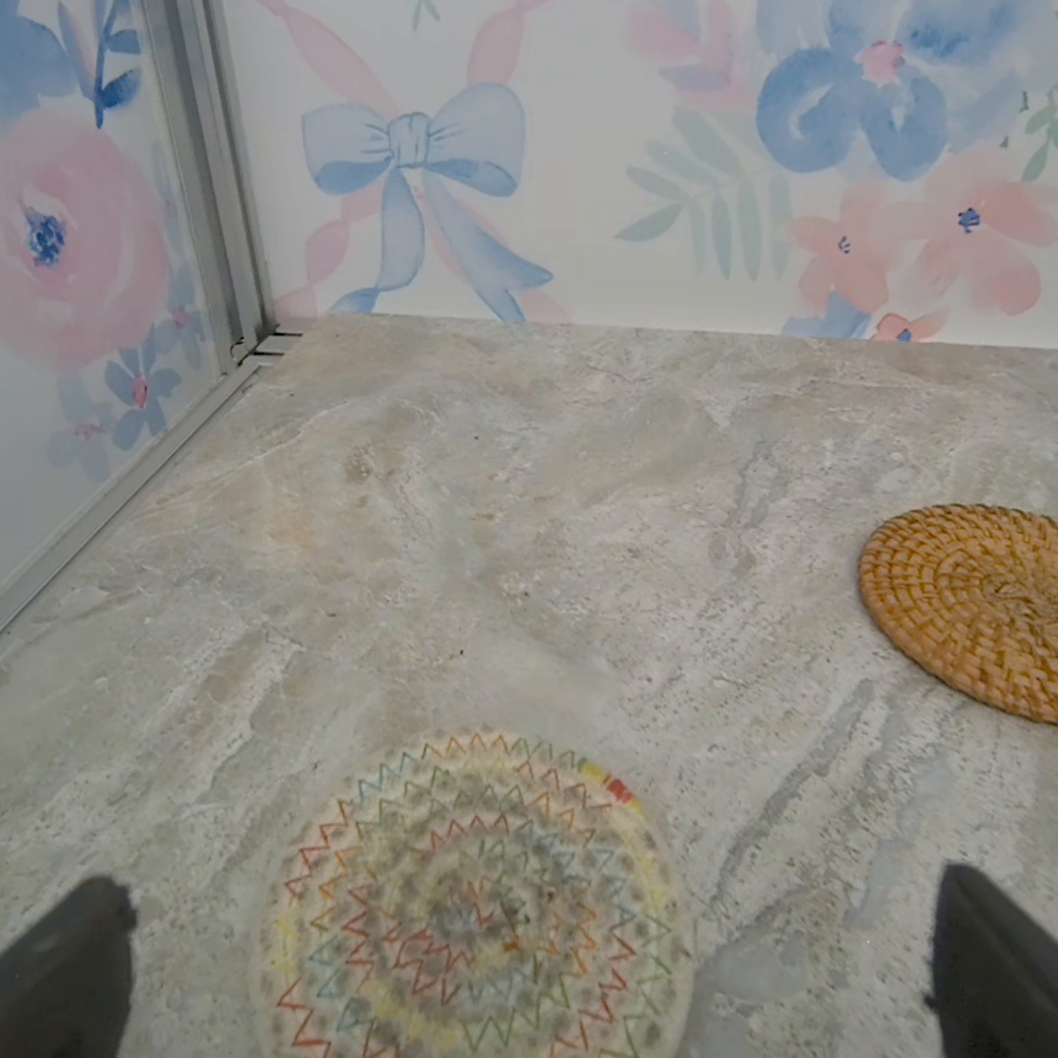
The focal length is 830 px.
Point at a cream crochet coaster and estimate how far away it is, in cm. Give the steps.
Pixel: (473, 954)
Edges: (263, 941), (689, 951)
Size in pixels = √((689 − 263)² + (951 − 941)²) = 426 px
Physical size ≈ 10.1 cm
Depth = focal length × physical size ÷ size in pixels = 830 × 10.1 ÷ 426 = 19.7 cm
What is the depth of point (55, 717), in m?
0.265
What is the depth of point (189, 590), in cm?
31.3
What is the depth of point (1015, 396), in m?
0.421
